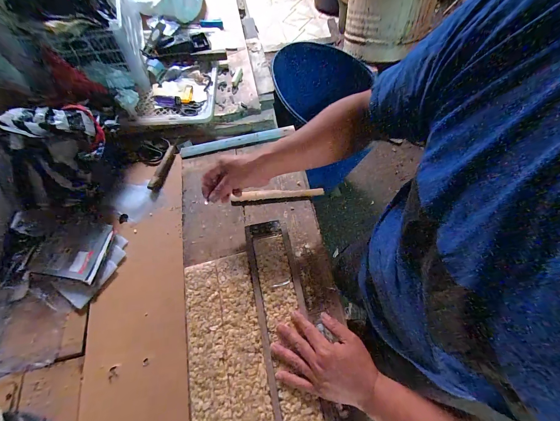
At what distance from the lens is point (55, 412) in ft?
1.511

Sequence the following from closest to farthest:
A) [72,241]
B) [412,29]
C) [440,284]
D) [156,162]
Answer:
[440,284] < [72,241] < [156,162] < [412,29]

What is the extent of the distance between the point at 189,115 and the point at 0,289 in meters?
0.615

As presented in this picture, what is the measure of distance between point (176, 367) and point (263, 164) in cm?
44.4

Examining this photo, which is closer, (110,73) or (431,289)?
(431,289)

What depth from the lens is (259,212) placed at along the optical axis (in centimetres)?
57.3

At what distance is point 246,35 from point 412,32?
1.180 meters

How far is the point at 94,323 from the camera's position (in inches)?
20.72

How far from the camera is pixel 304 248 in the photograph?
0.523m

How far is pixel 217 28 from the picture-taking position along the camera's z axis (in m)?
0.945

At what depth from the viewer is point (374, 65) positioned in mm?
1623

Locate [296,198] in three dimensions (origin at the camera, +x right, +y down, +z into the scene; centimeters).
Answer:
(3.9, -2.9, 57.8)

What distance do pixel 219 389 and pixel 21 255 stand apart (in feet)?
1.842

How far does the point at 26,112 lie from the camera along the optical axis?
0.551 meters

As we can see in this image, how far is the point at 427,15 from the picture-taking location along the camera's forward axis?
58.82 inches

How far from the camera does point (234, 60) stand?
86.9cm

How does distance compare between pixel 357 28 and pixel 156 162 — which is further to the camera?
pixel 357 28

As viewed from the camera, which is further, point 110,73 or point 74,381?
point 110,73

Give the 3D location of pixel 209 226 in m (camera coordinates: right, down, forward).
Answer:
(-0.163, 0.036, 0.560)

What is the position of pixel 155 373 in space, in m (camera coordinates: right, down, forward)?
(-0.252, 0.328, 0.489)

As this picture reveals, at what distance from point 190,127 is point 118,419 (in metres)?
0.708

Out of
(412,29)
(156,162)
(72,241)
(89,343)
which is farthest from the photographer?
(412,29)

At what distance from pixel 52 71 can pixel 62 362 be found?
736 millimetres
